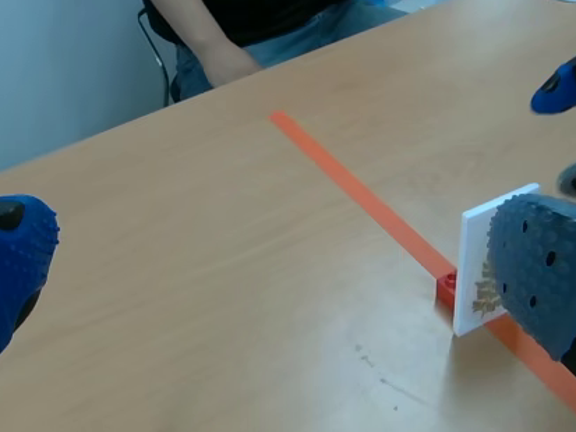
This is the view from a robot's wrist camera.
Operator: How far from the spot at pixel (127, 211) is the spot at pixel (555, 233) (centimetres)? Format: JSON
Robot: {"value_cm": 47.3}
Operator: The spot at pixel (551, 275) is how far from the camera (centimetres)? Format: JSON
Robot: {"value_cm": 10.3}
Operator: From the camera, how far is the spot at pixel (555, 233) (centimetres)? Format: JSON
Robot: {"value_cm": 10.1}
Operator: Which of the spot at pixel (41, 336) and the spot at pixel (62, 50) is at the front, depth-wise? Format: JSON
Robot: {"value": "spot at pixel (41, 336)"}
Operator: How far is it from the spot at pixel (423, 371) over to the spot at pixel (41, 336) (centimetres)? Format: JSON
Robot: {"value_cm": 29.4}
